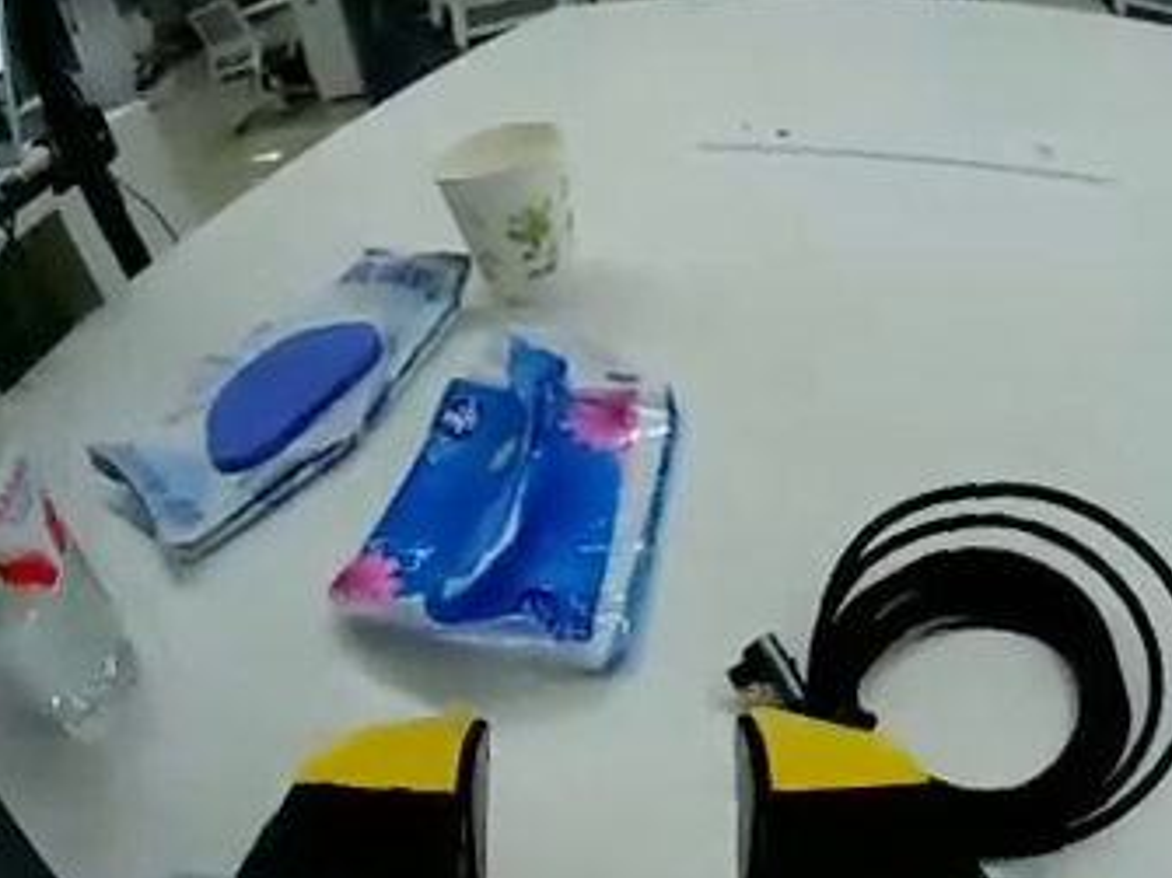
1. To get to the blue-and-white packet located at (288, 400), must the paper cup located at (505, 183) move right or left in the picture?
Left
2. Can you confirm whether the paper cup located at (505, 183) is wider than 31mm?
Yes
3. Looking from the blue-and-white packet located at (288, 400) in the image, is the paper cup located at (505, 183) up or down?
Up
